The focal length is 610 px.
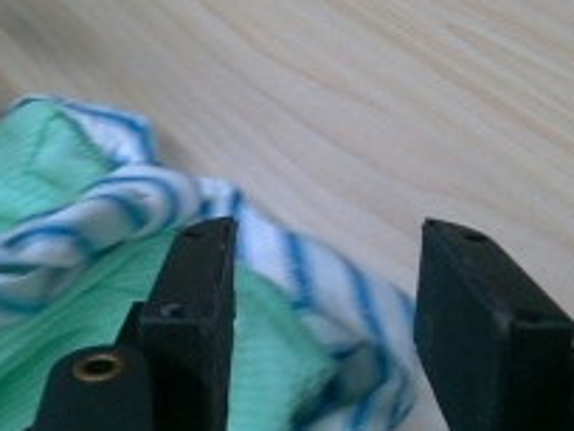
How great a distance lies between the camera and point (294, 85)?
0.218 m

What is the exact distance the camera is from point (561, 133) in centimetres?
20.1

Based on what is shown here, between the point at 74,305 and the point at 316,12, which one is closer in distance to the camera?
the point at 74,305

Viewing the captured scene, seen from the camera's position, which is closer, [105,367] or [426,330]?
[105,367]

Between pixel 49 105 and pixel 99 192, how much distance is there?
1.86 inches

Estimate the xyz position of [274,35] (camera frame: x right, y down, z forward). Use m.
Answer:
(-0.005, -0.068, 0.233)

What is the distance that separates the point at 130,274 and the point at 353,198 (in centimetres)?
7.2

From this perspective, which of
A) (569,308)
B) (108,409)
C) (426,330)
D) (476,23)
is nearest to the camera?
(108,409)

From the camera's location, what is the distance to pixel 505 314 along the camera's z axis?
0.074m

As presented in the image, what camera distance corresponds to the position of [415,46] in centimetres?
22.5

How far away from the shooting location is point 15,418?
148 millimetres

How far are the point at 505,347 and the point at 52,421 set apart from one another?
0.051 m

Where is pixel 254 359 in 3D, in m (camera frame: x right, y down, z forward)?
(-0.007, 0.032, 0.137)

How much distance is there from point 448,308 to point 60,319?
103mm

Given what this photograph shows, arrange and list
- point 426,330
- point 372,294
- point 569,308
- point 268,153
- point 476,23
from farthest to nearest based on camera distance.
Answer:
point 476,23 → point 268,153 → point 569,308 → point 372,294 → point 426,330

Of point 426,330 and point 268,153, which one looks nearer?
point 426,330

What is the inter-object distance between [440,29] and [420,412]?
0.141 meters

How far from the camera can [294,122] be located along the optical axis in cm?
21.0

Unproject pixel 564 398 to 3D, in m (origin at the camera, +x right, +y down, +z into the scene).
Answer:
(0.033, 0.022, 0.073)

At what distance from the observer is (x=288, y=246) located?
0.142 m

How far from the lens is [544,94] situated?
210 mm

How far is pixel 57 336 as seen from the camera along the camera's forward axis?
0.156 m

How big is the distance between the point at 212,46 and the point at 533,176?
123 millimetres
